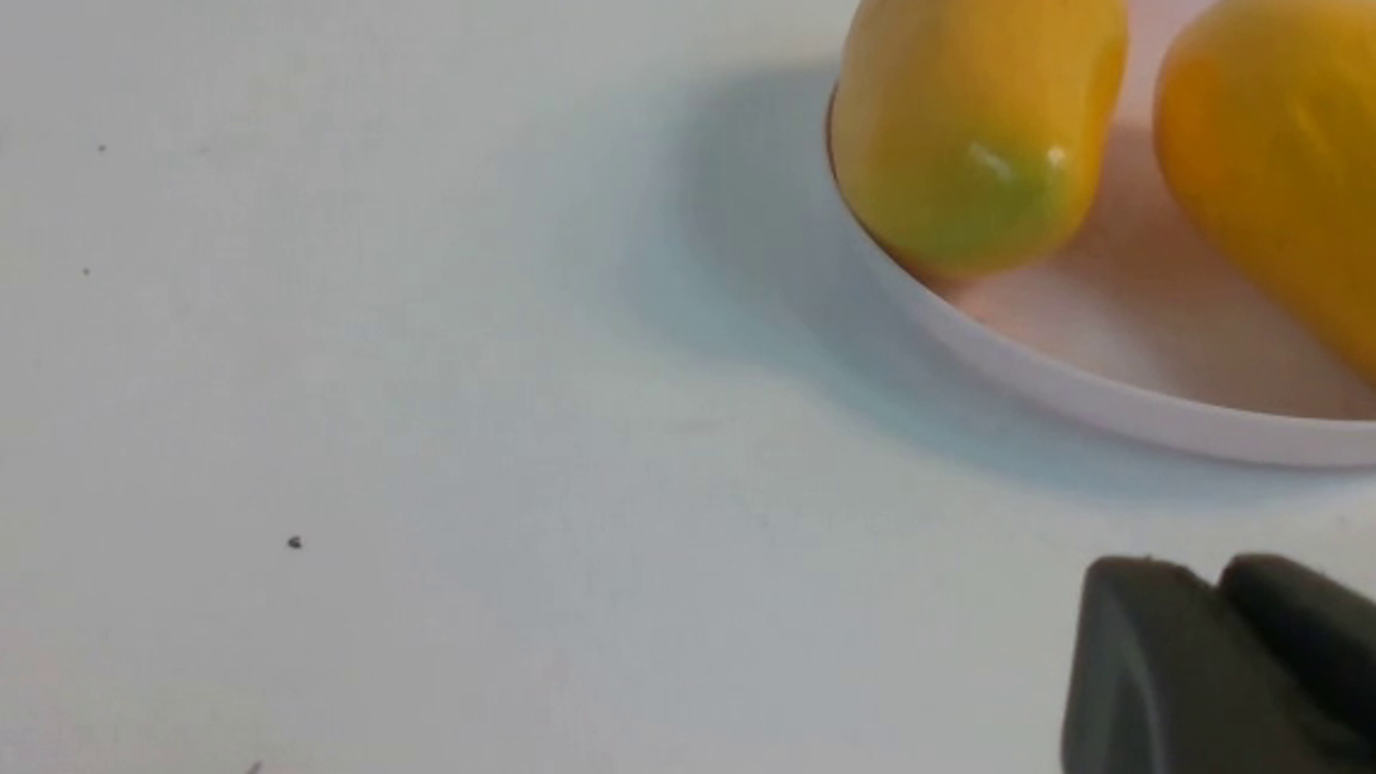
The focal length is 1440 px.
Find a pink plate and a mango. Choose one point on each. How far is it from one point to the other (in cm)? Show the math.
Pink plate: pixel (1135, 330), depth ≈ 31.9 cm
Mango: pixel (987, 41), depth ≈ 29.2 cm
Difference across the image ≈ 7.0 cm
Depth difference = 31.9 − 29.2 = 2.7 cm
Straight-line distance = √(difference across the image² + depth difference²) = √(7.0² + 2.7²) = 7.5 cm
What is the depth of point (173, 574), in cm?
27.9
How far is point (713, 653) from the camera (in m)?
0.261
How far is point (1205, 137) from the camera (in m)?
0.300
